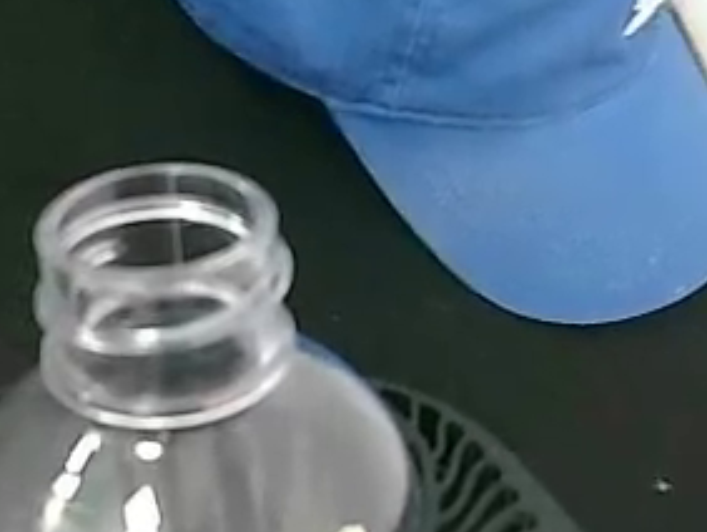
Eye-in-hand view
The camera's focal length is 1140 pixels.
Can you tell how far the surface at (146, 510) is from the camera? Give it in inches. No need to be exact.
It's about 4in away.
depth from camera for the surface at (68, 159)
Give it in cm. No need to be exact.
30cm.
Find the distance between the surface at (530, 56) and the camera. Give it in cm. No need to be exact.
Approximately 31cm.
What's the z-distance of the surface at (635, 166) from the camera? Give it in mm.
358mm, roughly.
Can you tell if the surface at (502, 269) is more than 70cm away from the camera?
no
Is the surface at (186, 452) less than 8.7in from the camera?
yes
